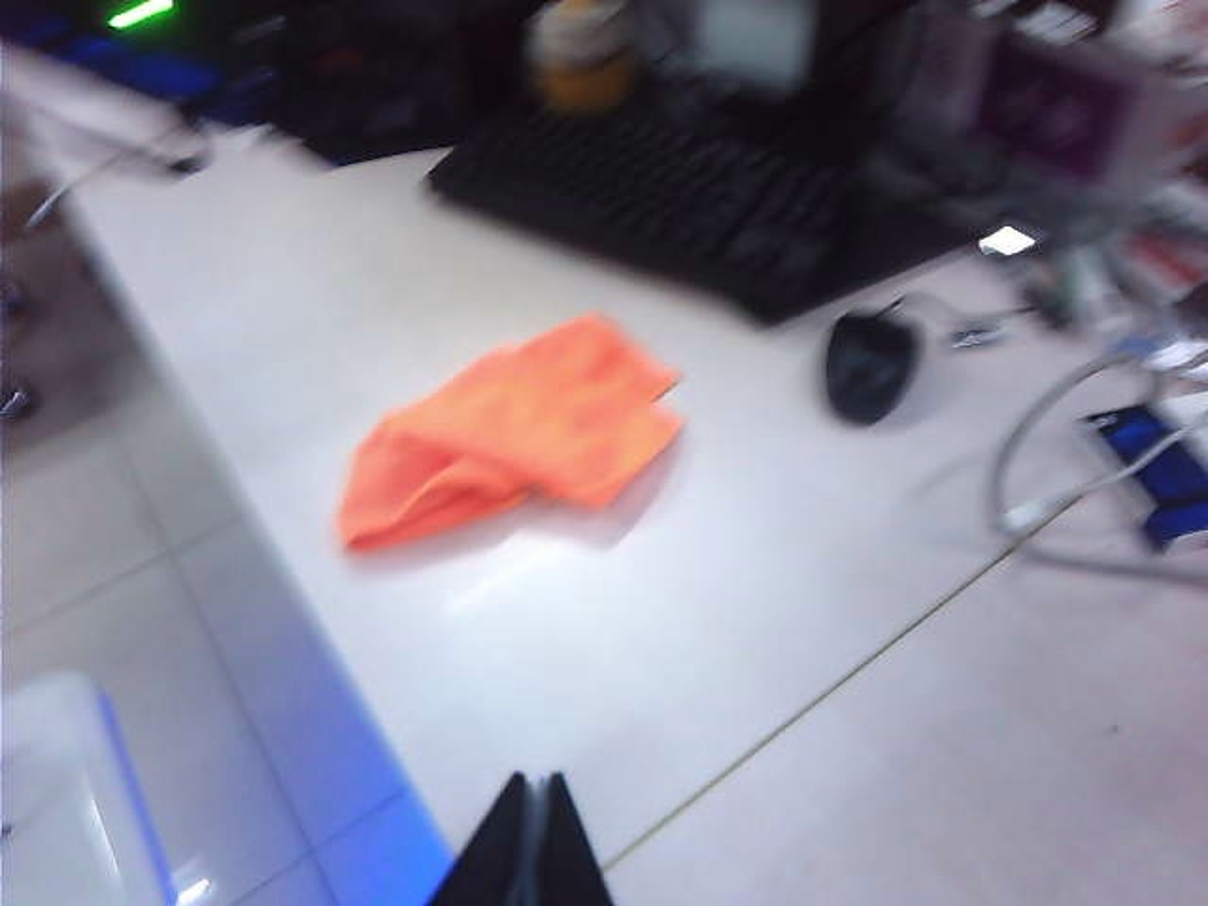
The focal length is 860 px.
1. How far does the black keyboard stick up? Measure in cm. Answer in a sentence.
In this pose, the height of the black keyboard is 5.7 cm.
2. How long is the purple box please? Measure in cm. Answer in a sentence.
The physical length of the purple box comes to roughly 10.5 cm.
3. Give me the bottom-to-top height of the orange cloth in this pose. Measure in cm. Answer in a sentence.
The orange cloth rises 4.0 cm from the table.
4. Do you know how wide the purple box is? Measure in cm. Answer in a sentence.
A grasp on the purple box requires a jaw opening of about 7.0 cm.
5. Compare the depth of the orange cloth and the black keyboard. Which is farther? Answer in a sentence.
Of the orange cloth and the black keyboard, the one farther from the camera is the black keyboard.
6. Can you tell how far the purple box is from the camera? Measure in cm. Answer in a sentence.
The purple box appears at a camera distance of 61.2 cm.
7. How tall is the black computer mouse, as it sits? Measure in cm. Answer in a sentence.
The black computer mouse stands 3.4 cm high.
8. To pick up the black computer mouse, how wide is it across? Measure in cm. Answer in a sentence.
The black computer mouse is roughly 5.7 cm across.
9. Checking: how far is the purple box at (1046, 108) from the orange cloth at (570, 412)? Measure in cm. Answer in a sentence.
As the crow flies, the purple box at (1046, 108) to the orange cloth at (570, 412) is 40.3 cm.
